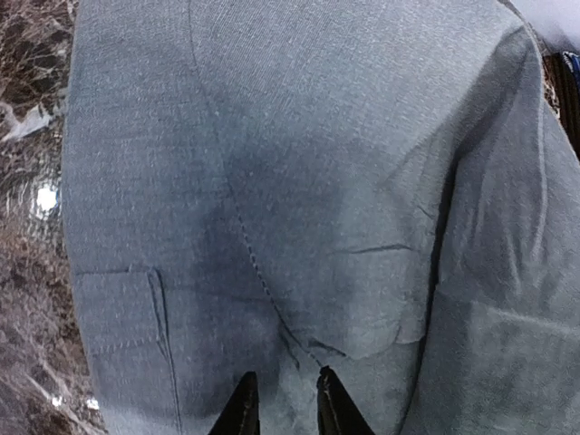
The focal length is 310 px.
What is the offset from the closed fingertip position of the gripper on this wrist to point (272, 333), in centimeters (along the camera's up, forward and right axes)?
(1.3, 1.4, -0.6)

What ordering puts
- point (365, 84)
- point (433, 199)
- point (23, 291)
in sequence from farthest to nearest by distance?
point (433, 199), point (365, 84), point (23, 291)

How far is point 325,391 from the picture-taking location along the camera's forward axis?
0.252ft

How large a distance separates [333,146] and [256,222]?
0.040 metres

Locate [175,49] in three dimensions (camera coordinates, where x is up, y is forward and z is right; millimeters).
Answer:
(57, 90, -36)

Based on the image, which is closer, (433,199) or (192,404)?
(192,404)

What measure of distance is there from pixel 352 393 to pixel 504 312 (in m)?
0.076

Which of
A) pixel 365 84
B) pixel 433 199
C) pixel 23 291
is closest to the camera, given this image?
pixel 23 291

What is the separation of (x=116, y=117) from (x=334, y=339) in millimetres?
115

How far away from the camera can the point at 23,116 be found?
0.256 ft

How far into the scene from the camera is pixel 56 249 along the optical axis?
0.281ft

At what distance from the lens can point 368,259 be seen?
122 mm

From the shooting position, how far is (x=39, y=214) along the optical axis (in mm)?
83

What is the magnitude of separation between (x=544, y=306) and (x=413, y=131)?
0.094 meters

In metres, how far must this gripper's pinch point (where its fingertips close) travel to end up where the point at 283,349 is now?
0.017

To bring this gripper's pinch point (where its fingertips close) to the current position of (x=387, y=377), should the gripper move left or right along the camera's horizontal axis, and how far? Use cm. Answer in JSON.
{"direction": "right", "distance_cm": 5.0}

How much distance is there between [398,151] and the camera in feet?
0.413

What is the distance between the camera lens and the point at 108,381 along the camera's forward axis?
8.7 centimetres

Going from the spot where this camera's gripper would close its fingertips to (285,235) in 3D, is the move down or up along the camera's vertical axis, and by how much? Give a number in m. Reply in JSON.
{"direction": "up", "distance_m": 0.048}

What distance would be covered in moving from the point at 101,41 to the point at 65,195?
0.055 m

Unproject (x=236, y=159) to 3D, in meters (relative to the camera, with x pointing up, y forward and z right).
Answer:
(0.020, 0.105, -0.015)

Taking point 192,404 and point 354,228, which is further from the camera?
point 354,228

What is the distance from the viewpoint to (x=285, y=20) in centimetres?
9.8

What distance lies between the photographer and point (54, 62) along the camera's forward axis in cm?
8.1

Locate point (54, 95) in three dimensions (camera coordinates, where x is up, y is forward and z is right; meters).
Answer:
(0.043, 0.082, -0.079)

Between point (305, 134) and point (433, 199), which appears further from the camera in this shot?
point (433, 199)
